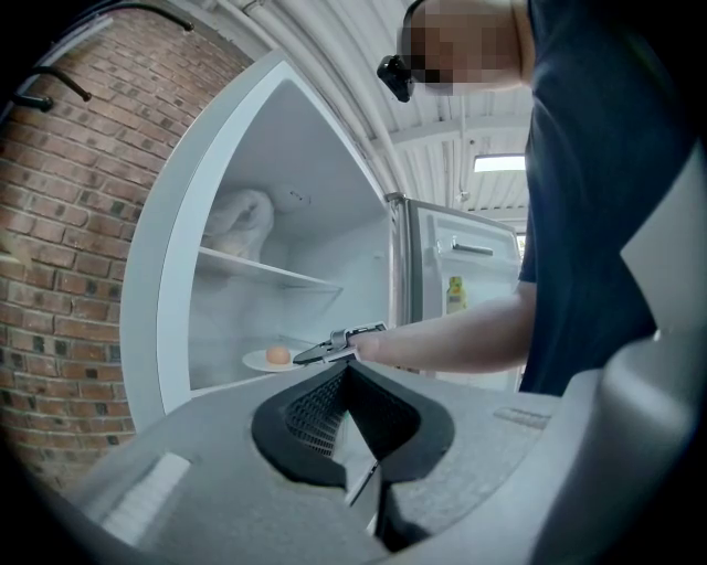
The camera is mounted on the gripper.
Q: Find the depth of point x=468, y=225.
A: Estimated at 0.454 m.
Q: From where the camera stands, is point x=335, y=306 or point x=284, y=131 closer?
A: Point x=284, y=131 is nearer the lens.
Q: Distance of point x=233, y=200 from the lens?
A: That's 0.297 m.
